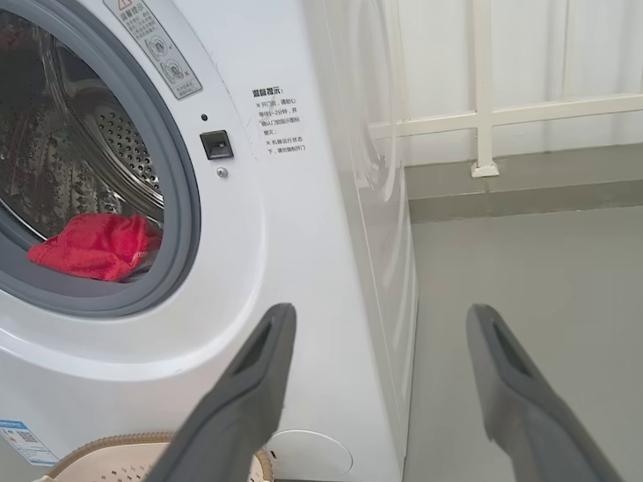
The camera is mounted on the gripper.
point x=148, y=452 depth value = 537 millimetres
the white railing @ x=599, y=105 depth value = 1103 millimetres
